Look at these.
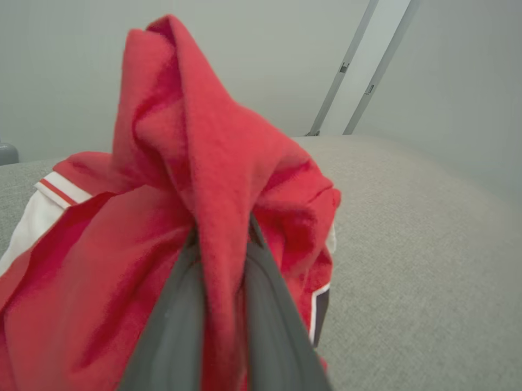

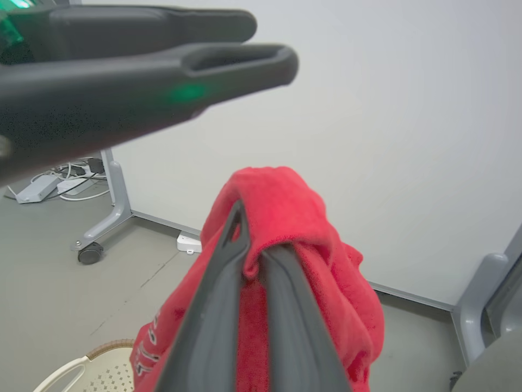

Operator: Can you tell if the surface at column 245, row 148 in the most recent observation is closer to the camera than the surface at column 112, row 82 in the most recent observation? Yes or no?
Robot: no
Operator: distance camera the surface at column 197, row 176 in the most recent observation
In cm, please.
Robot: I'd estimate 68.2 cm.
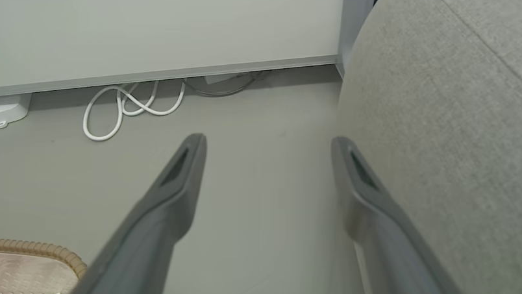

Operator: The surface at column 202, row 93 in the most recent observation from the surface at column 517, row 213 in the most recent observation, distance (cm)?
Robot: I get 60.8 cm.
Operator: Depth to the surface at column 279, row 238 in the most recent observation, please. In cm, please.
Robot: That's 45.0 cm.
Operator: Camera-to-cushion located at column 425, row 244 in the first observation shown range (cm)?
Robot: It's roughly 29.5 cm from the lens.
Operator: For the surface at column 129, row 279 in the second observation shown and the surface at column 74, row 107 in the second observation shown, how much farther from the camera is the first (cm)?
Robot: 64.6 cm, approximately.
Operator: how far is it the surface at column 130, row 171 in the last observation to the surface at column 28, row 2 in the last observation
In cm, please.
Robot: Estimated: 30.8 cm.
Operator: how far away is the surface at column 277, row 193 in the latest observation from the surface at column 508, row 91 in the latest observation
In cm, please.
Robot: 38.6 cm or so.
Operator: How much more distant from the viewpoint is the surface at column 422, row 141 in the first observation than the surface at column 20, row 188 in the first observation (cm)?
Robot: The surface at column 422, row 141 in the first observation sits 79.0 cm further back.
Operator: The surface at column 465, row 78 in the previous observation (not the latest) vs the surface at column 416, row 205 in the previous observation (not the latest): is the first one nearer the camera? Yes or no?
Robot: yes
